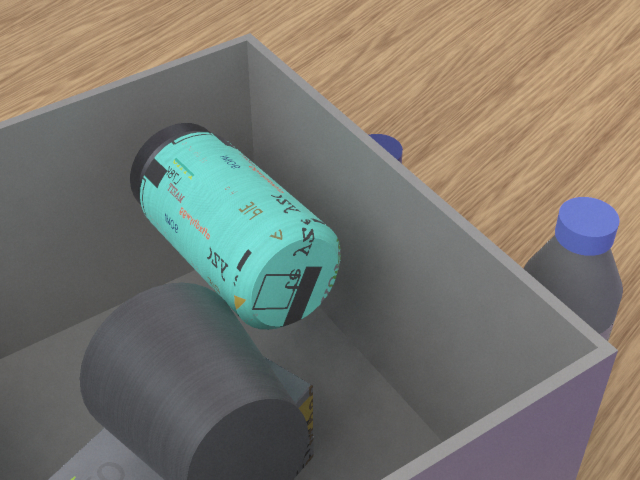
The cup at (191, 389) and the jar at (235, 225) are 96 mm apart.
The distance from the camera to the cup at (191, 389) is 416 mm.
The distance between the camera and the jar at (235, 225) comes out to 480 mm.
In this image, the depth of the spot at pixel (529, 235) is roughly 714 mm.
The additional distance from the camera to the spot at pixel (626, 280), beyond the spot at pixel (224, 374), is 261 mm.
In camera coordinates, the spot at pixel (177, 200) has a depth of 511 mm.
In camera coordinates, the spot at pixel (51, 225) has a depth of 586 mm.
